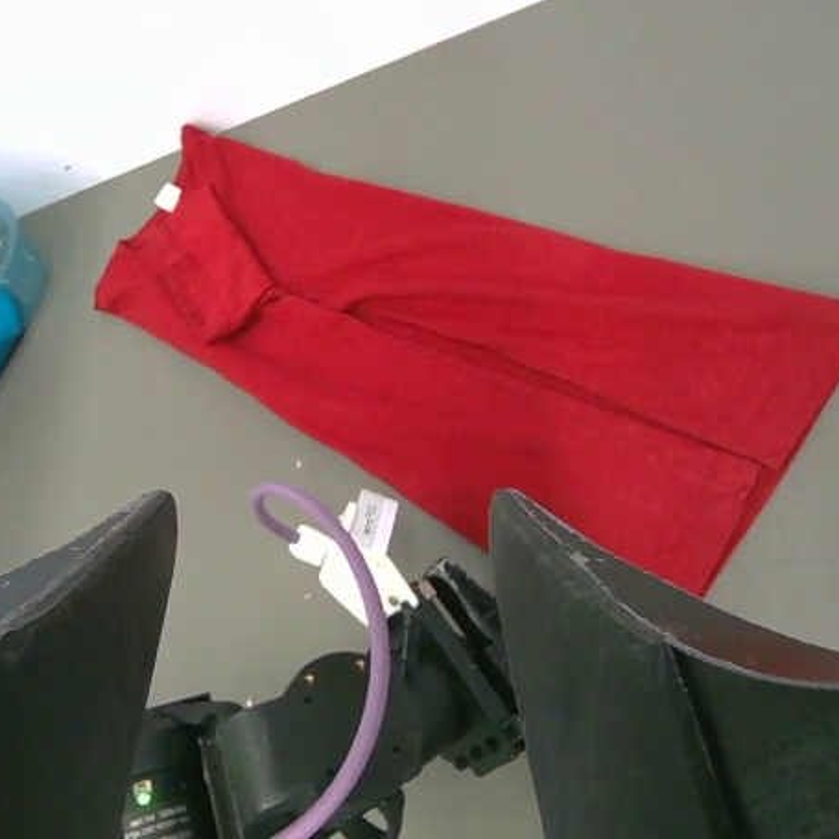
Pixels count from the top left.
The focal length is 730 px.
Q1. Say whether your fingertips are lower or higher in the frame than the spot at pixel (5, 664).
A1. In the frame, the fingertips appear higher than the spot at pixel (5, 664).

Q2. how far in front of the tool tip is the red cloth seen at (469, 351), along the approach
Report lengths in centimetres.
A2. Estimated 30.4 centimetres.

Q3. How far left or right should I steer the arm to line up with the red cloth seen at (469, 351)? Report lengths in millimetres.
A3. 97 millimetres right to line up with the red cloth seen at (469, 351).

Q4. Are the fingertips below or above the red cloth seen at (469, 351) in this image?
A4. In the image, the fingertips are below the red cloth seen at (469, 351).

